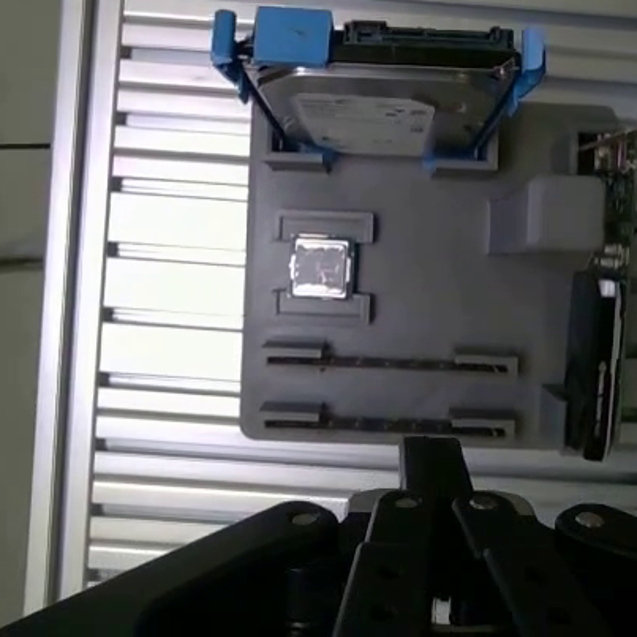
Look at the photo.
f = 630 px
Point to any holder, then give the depth in centimeters. (Use "null" if it's out of view.)
<418, 296>, 36.7 cm

Any square processor chip in view?
yes

